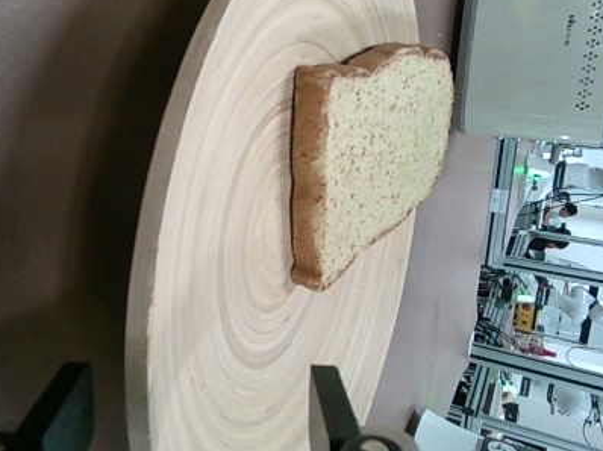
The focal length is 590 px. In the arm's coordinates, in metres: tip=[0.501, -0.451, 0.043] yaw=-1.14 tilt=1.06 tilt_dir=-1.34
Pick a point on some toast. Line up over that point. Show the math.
Toast: pixel (378, 164)
Going straight down, the gripper lands at: (160, 400)
Gap right in the picture ≈ 0.194 m
Gap up in the picture ≈ 0.033 m
Picture right, in the arm's axes = (cos(yaw), sin(yaw)) = (cos(-1.14), sin(-1.14)) = (0.418, -0.909)
Picture up, in the arm's axes = (-sin(yaw), cos(yaw)) = (0.909, 0.418)
Move = gap right × picture right + gap up × picture up = 0.194 × (0.418, -0.909) + 0.033 × (0.909, 0.418) = (0.111, -0.163) m
Target = tip + move = (0.501, -0.451) + (0.111, -0.163) = (0.612, -0.614) m
Length of the move = √(0.111² + (-0.163)²) = 0.197 m
Lined up already (within 0.02 m)? 0.197 ≥ 0.02, so no
